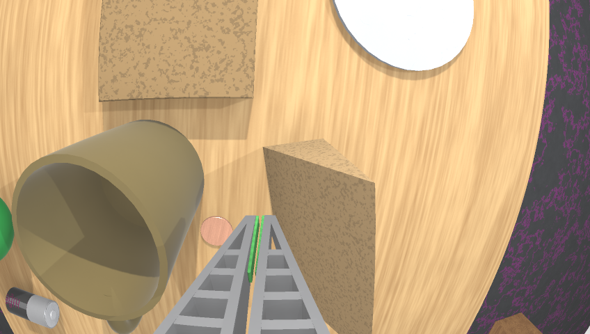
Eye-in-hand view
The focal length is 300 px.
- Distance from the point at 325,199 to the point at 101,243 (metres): 0.123
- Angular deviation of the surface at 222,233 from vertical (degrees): 90
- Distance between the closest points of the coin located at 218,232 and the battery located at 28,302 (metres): 0.164
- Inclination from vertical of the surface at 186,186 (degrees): 0
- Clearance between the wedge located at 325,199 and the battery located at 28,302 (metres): 0.205
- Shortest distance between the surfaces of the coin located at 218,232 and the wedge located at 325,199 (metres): 0.027
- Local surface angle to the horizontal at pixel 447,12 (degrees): 0
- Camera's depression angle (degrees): 72
